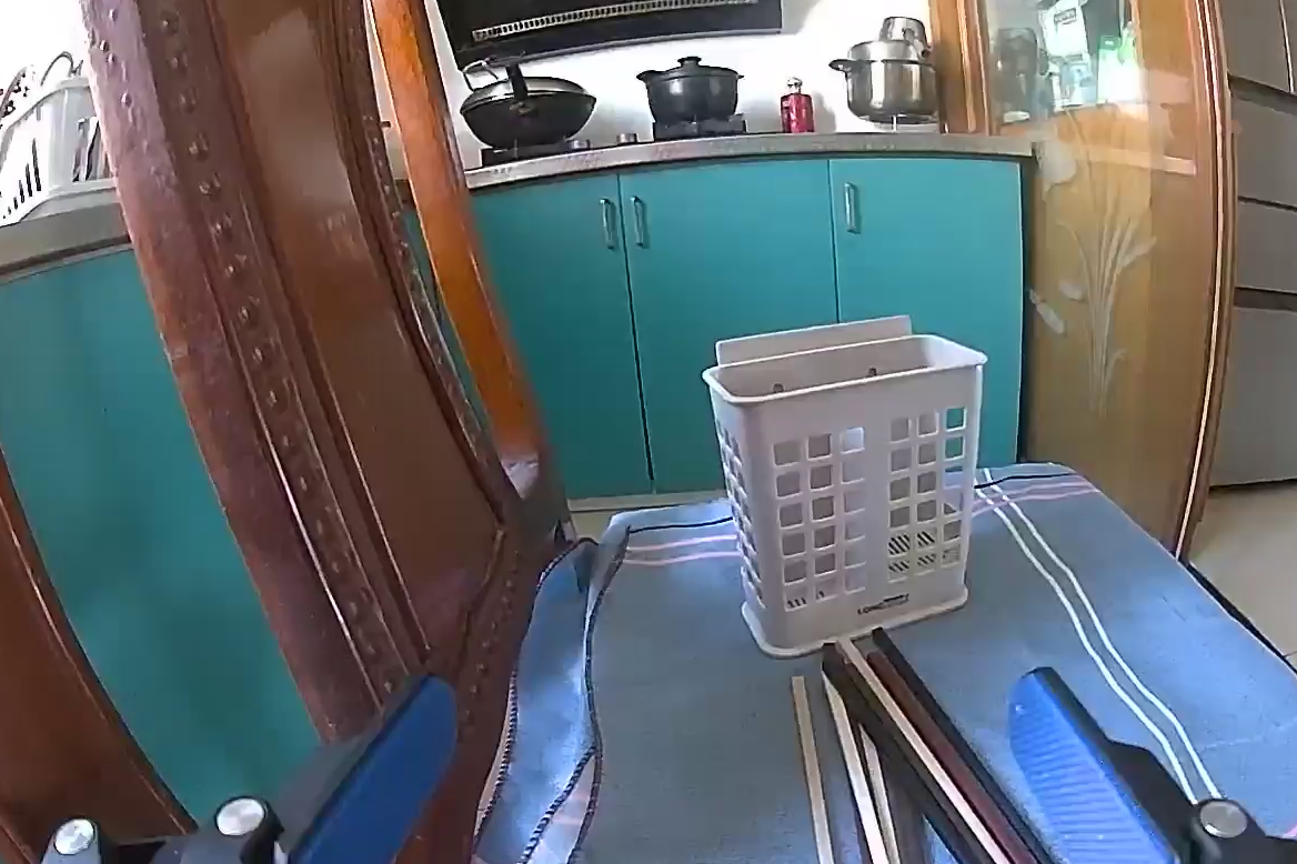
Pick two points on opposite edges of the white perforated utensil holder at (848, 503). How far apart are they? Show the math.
Actual size ≈ 18.3 cm
Edge pixels: (837, 324), (887, 627)
Size in the image = sqrt((887 - 837)^2 + (627 - 324)^2) = 307 px
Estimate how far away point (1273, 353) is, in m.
1.208
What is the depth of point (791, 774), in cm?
29.6
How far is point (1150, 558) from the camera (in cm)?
38.9
